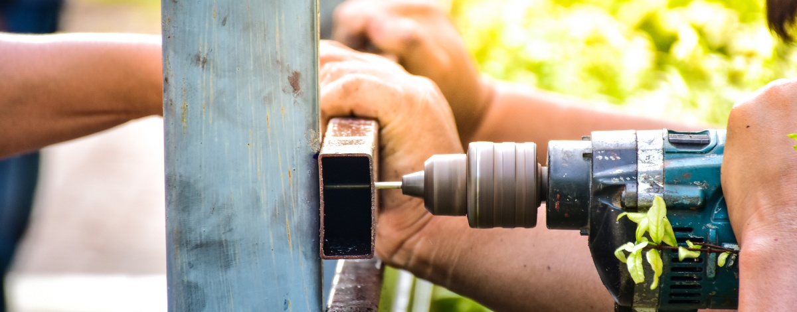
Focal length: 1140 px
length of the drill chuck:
0.071 m.
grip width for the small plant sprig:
0.042 m.
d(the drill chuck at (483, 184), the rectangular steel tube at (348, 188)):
0.067 m.
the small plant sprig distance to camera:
0.534 m.
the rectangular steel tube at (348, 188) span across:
0.028 m.
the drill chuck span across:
0.042 m.
